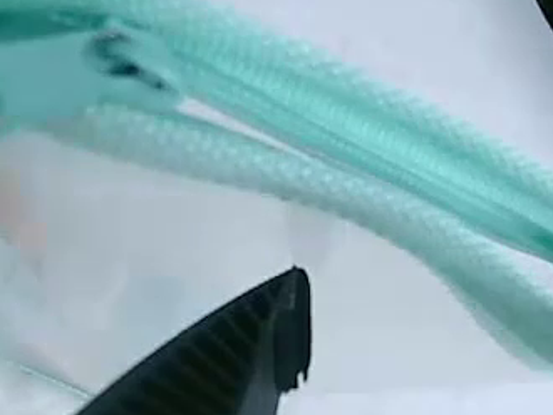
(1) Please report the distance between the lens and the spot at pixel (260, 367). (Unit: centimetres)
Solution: ~11.5 cm
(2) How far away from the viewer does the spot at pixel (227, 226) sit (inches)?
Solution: ~12.8 in
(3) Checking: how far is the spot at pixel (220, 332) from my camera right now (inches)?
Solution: ~4.7 in
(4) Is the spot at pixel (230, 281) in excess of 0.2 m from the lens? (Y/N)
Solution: Y
